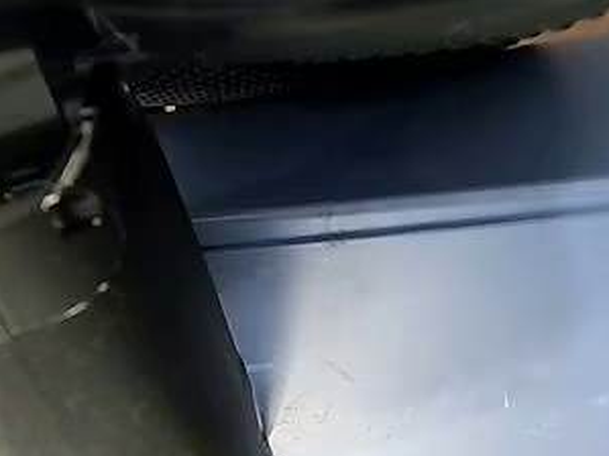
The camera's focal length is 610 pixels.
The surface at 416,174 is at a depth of 9.1 centimetres.
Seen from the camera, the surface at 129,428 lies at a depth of 6.2 centimetres.
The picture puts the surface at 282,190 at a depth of 8.8 centimetres.
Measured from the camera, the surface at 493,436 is 11.8 centimetres away.
